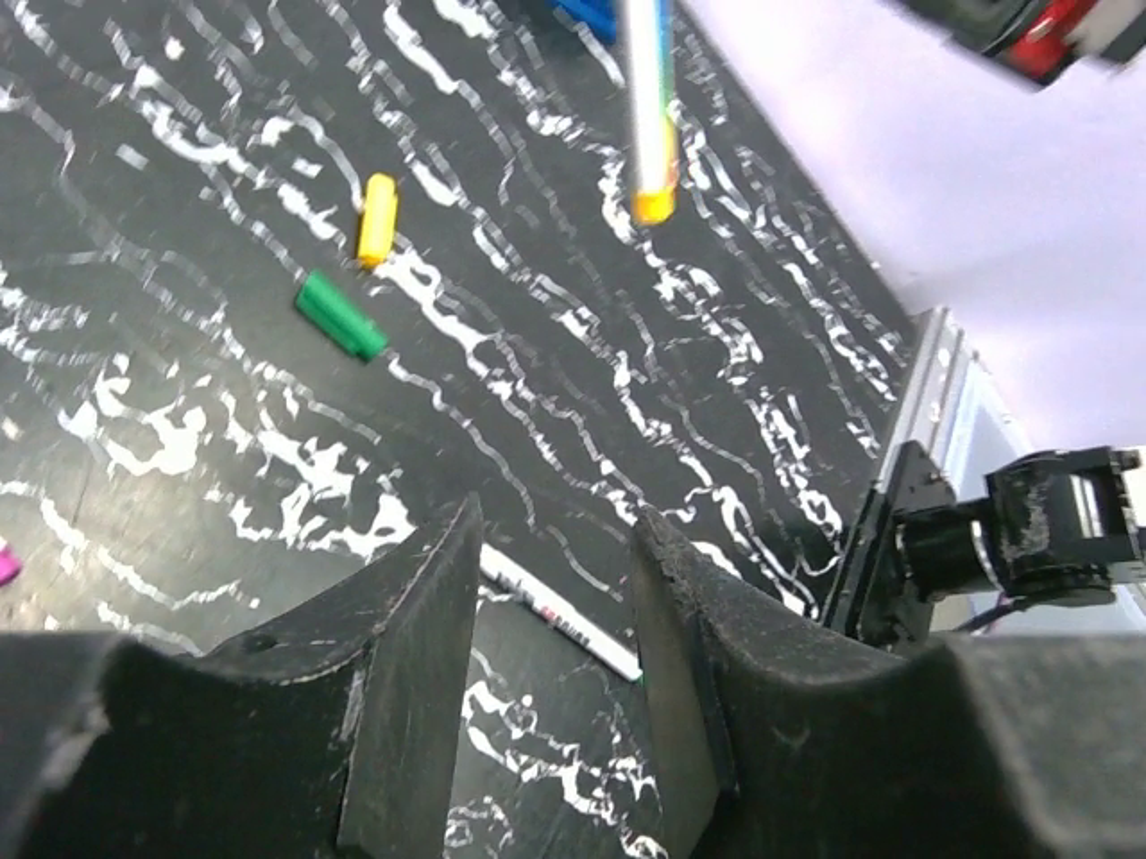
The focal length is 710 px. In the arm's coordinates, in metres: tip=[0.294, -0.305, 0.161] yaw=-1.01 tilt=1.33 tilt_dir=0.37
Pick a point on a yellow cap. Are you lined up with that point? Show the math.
Yellow cap: at (654, 206)
Going straight down, the gripper lands at: (317, 607)
Offset right in the picture ≈ 0.009 m
Offset up in the picture ≈ 0.070 m
Picture right, in the arm's axes = (cos(yaw), sin(yaw)) = (cos(-1.01), sin(-1.01)) = (0.532, -0.847)
Picture up, in the arm's axes = (-sin(yaw), cos(yaw)) = (0.847, 0.532)
Move = offset right × picture right + offset up × picture up = 0.009 × (0.532, -0.847) + 0.070 × (0.847, 0.532) = (0.064, 0.030) m
New position = tip + move = (0.294, -0.305) + (0.064, 0.030) = (0.358, -0.275) m
Length of the move = √(0.064² + 0.030²) = 0.071 m
Lined up (within 0.02 m)? 0.071 ≥ 0.02, so no
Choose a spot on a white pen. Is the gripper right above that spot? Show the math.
White pen: at (498, 568)
Going straight down, the gripper lands at: (317, 607)
Offset right in the picture ≈ 0.072 m
Offset up in the picture ≈ 0.023 m
Picture right, in the arm's axes = (cos(yaw), sin(yaw)) = (cos(-1.01), sin(-1.01)) = (0.532, -0.847)
Picture up, in the arm's axes = (-sin(yaw), cos(yaw)) = (0.847, 0.532)
Move = offset right × picture right + offset up × picture up = 0.072 × (0.532, -0.847) + 0.023 × (0.847, 0.532) = (0.058, -0.049) m
New position = tip + move = (0.294, -0.305) + (0.058, -0.049) = (0.352, -0.354) m
Length of the move = √(0.058² + (-0.049)²) = 0.076 m
Lined up (within 0.02 m)? 0.076 ≥ 0.02, so no
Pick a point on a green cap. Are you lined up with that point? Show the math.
Green cap: at (319, 303)
Going straight down, the gripper lands at: (317, 607)
Offset right in the picture ≈ -0.020 m
Offset up in the picture ≈ 0.119 m
Picture right, in the arm's axes = (cos(yaw), sin(yaw)) = (cos(-1.01), sin(-1.01)) = (0.532, -0.847)
Picture up, in the arm's axes = (-sin(yaw), cos(yaw)) = (0.847, 0.532)
Move = offset right × picture right + offset up × picture up = -0.020 × (0.532, -0.847) + 0.119 × (0.847, 0.532) = (0.090, 0.080) m
New position = tip + move = (0.294, -0.305) + (0.090, 0.080) = (0.384, -0.225) m
Length of the move = √(0.090² + 0.080²) = 0.120 m
Lined up (within 0.02 m)? 0.120 ≥ 0.02, so no
